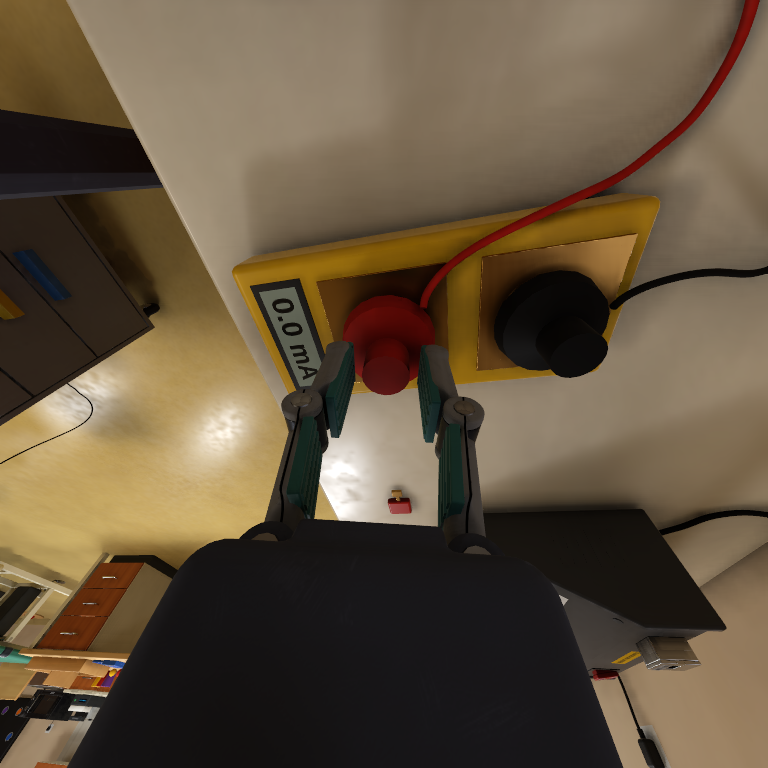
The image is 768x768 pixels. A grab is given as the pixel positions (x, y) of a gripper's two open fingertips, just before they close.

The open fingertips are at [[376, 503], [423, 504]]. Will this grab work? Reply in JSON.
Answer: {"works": true}

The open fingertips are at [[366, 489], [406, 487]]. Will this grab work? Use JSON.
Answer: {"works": false, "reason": "slips"}

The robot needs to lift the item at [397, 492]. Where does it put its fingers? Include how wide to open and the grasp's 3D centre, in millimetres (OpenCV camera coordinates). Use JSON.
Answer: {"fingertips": [[380, 499], [419, 498]], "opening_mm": 49, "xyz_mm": [19, 142, 342]}

